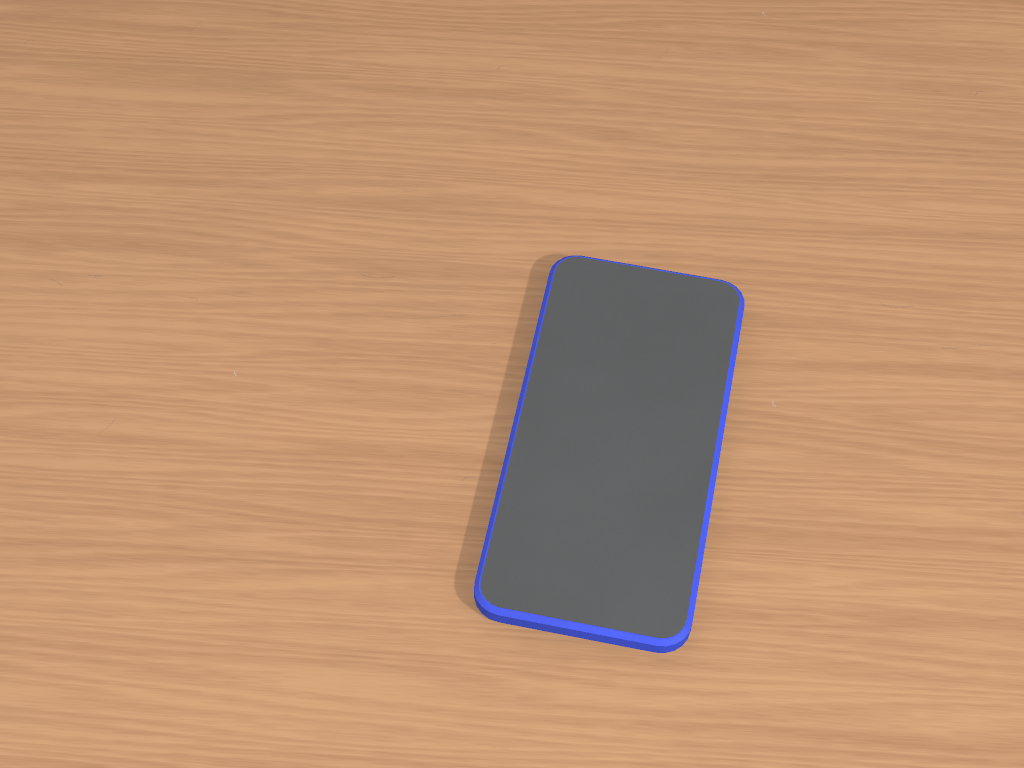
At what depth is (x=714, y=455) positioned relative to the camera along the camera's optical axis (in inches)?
22.87

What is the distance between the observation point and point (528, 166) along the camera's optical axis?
2.156 ft

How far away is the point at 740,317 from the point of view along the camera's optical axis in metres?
0.612

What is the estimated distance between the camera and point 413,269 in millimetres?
630

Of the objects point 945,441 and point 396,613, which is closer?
point 396,613

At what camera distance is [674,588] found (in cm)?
55.4

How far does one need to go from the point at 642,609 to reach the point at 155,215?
233mm

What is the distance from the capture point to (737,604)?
0.560 meters

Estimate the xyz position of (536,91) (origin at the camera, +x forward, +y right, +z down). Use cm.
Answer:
(67.7, 0.9, -11.2)

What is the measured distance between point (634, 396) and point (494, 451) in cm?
5.0

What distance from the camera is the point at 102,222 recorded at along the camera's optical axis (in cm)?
64.0

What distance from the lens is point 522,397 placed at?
0.592 m

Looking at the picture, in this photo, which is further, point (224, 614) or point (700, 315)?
point (700, 315)

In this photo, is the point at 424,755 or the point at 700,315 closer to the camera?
the point at 424,755

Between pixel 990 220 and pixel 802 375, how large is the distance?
10.1cm

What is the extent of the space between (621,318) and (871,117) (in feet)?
0.462

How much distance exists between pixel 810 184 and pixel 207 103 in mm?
228

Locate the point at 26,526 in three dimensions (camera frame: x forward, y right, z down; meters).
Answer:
(0.572, -0.157, 0.046)

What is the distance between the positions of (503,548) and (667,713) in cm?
7.3

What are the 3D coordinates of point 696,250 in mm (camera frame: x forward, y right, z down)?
(637, 66, -48)

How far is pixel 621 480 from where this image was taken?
0.575 meters
